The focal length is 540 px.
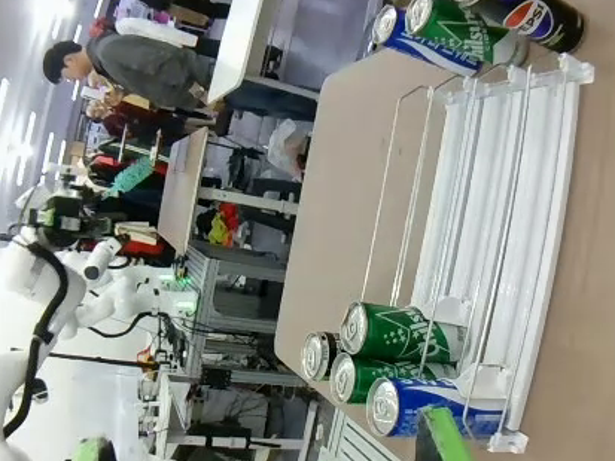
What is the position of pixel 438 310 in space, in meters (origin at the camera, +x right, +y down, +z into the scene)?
(0.138, 0.082, 0.556)

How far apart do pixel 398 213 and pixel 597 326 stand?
14.73 inches

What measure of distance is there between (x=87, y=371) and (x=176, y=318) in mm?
1189

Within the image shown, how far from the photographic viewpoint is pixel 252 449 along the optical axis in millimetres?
2824

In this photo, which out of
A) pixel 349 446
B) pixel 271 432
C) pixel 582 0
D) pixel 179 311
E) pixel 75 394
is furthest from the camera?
pixel 75 394

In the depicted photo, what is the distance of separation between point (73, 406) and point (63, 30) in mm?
3325

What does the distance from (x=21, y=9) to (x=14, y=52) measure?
378mm

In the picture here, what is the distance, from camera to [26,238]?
2.837 feet

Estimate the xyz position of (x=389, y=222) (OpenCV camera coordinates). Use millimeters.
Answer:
(117, -13, 770)

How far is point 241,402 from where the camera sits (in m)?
3.04

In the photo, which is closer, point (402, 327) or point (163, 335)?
point (402, 327)

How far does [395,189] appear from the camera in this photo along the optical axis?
0.77 metres

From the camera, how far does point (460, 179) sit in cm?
62.1

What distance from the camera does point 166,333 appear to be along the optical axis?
9.131ft

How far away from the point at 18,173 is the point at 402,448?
16.065ft

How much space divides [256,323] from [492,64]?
7.375 ft

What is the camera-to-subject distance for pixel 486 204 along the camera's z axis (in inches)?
22.52

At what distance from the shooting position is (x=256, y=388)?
118.39 inches

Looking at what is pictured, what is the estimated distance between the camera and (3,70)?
3.92 m

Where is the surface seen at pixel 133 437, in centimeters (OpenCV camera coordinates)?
(-95.9, 112.1, 271.3)

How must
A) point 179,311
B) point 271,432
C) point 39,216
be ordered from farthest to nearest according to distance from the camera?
1. point 271,432
2. point 179,311
3. point 39,216

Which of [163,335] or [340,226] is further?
[163,335]

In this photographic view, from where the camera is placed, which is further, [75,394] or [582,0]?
[75,394]
